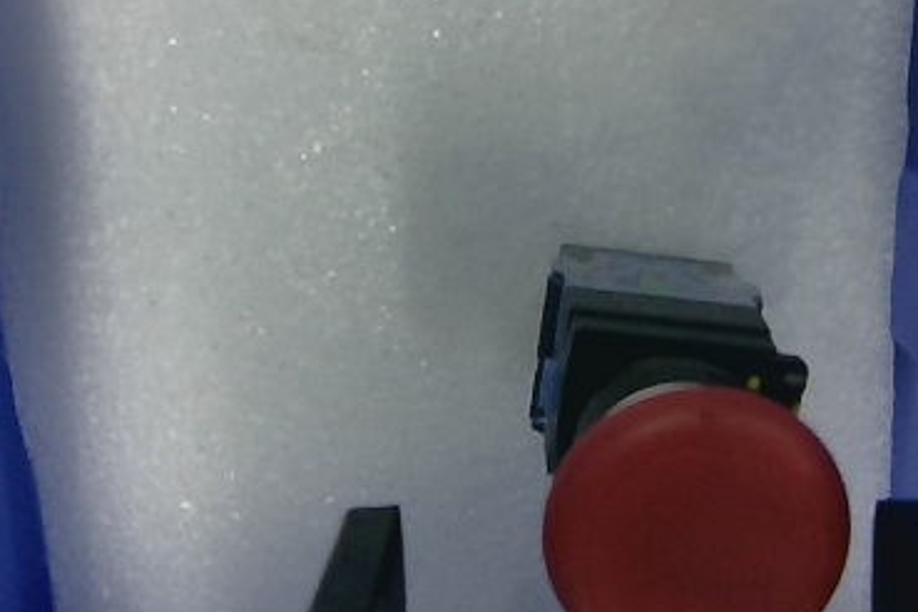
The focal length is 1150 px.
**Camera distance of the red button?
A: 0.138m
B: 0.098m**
A

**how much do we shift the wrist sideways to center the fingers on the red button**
Right 0.006m.

